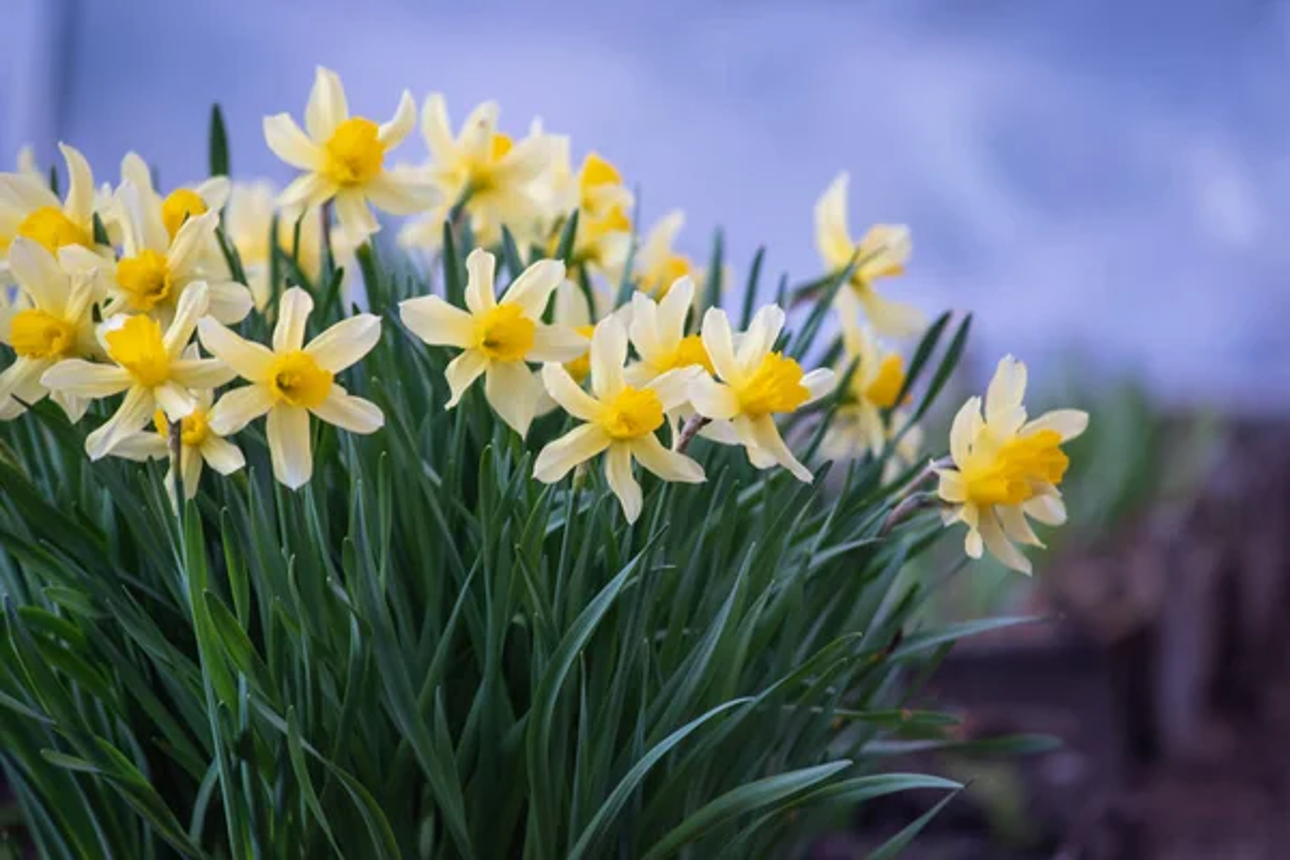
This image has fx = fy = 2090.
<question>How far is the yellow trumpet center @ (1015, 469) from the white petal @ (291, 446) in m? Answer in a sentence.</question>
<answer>The distance separating the yellow trumpet center @ (1015, 469) and the white petal @ (291, 446) is roughly 0.269m.</answer>
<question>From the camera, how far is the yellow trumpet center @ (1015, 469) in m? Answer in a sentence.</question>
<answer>The camera sees the yellow trumpet center @ (1015, 469) at a depth of 0.785m.</answer>
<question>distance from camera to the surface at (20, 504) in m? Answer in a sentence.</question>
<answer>The depth of the surface at (20, 504) is 0.755m.</answer>
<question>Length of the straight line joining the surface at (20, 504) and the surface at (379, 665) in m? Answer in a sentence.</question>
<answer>The real-world distance between the surface at (20, 504) and the surface at (379, 665) is approximately 0.148m.</answer>
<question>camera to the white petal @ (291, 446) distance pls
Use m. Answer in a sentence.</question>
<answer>The distance between the lens and the white petal @ (291, 446) is 0.717m.</answer>
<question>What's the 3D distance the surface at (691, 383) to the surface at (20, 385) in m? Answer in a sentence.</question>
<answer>In the real scene, the surface at (691, 383) and the surface at (20, 385) are separated by 0.238m, point to point.</answer>
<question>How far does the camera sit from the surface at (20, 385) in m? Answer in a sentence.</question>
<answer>The distance from the camera to the surface at (20, 385) is 0.742m.</answer>
